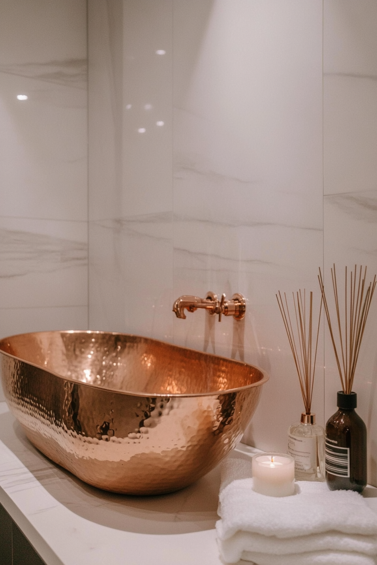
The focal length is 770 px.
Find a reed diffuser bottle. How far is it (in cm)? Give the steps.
Pixel: (305, 370)
Endpoints: (300, 290), (310, 480)
Apparent size = sqrt((310 - 300)^2 + (480 - 290)^2) = 190 px
Actual size: about 27.1 cm
Distance = focal length * actual size / apparent size = 770 * 27.1 / 190 = 109.8 cm
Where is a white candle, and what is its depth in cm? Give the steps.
Pixel: (273, 474)
Endpoints: (256, 455), (291, 494)
Apparent size = sqrt((291 - 256)^2 + (494 - 455)^2) = 52 px
Actual size: about 6.6 cm
Distance = focal length * actual size / apparent size = 770 * 6.6 / 52 = 97.7 cm
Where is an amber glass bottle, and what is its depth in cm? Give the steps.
Pixel: (346, 447)
Endpoints: (342, 390), (346, 489)
Apparent size = sqrt((346 - 342)^2 + (489 - 390)^2) = 99 px
Actual size: about 13.0 cm
Distance = focal length * actual size / apparent size = 770 * 13.0 / 99 = 101.1 cm
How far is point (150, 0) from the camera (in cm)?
159.5
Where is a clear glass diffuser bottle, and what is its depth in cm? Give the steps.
Pixel: (307, 448)
Endpoints: (303, 412), (310, 480)
Apparent size = sqrt((310 - 303)^2 + (480 - 412)^2) = 68 px
Actual size: about 9.6 cm
Distance = focal length * actual size / apparent size = 770 * 9.6 / 68 = 108.7 cm
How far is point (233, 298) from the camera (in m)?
1.319
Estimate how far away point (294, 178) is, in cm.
120.4
